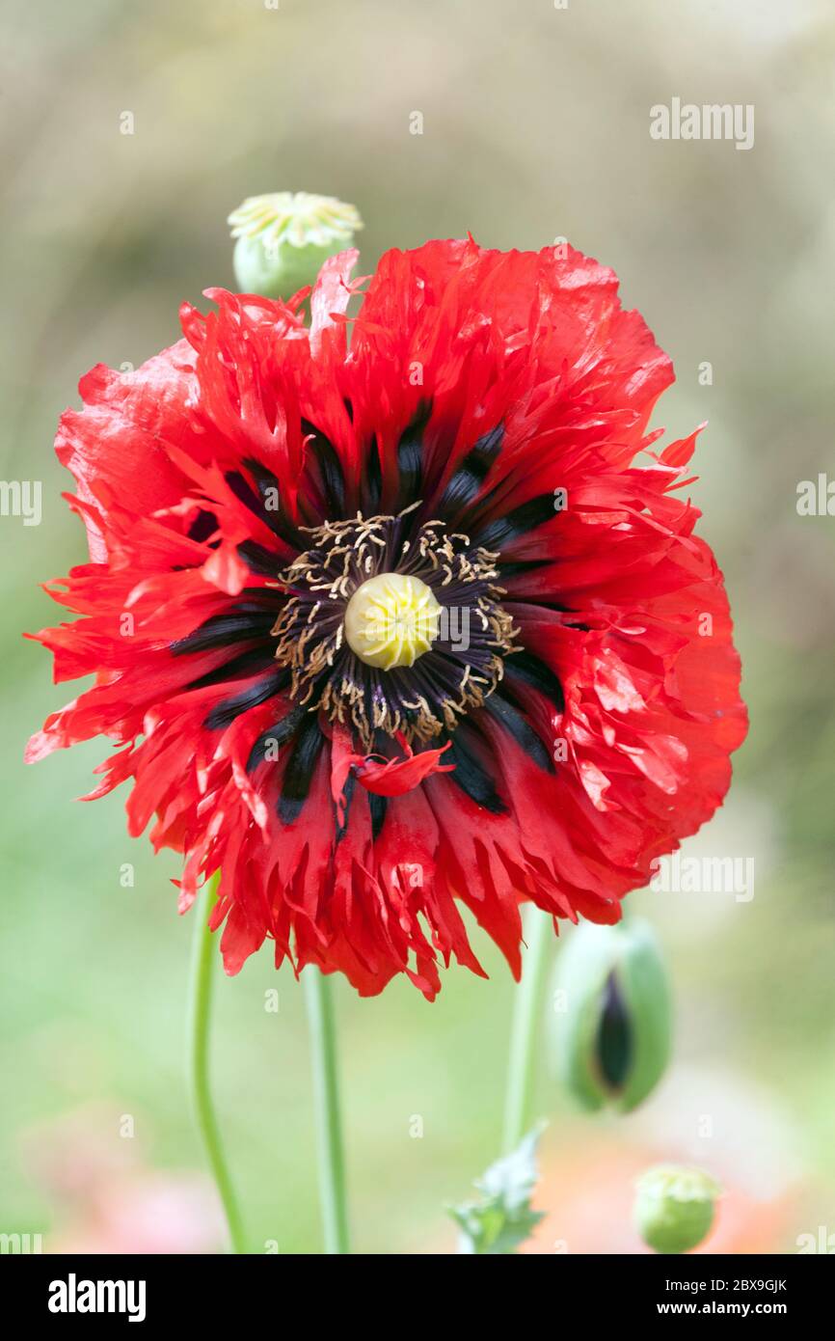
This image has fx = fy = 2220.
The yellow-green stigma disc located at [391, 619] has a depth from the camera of 30.8 cm.
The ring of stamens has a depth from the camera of 32.3 cm.
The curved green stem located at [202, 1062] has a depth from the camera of 32.8 cm.
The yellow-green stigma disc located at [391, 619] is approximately 1.3 cm in width.
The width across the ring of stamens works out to 3.2 cm.
